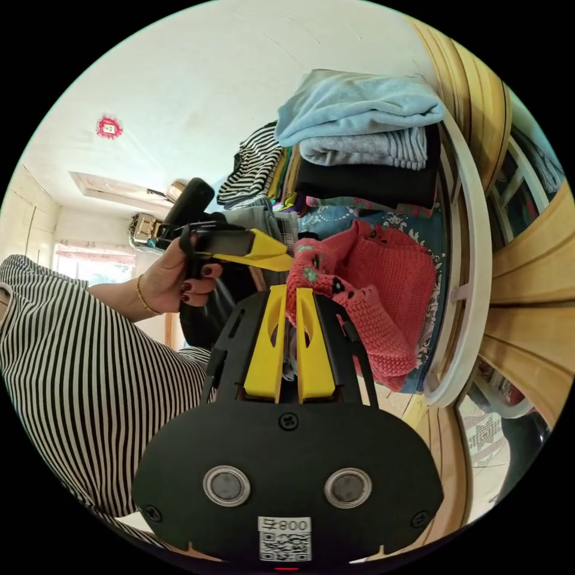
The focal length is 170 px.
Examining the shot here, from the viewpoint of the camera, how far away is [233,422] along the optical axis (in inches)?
1.68

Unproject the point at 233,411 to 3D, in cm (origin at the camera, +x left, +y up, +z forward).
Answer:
(1.8, -4.0, 4.6)

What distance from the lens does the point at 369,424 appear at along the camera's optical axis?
41 mm

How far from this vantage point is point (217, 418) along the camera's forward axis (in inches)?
1.69

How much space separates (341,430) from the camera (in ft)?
0.135

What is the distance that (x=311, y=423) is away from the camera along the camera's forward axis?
0.143ft

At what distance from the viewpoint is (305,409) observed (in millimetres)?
48

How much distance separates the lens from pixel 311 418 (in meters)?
0.045

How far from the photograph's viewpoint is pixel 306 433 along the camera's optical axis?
4.1cm

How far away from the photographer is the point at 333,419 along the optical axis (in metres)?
0.044
